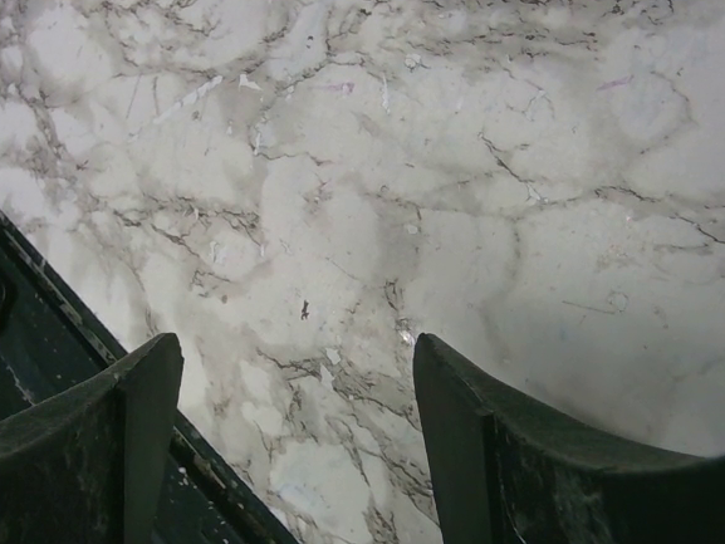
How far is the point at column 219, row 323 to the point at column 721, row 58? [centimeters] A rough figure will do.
Straight line: 24 centimetres.

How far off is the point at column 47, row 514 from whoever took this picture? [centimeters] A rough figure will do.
It's 7 centimetres away.

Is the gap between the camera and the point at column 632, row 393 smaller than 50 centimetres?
Yep

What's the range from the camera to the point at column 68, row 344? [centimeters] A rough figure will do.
Depth: 36 centimetres.

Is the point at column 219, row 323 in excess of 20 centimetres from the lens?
Yep

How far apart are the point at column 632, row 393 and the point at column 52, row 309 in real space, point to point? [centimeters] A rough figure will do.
36 centimetres or so.

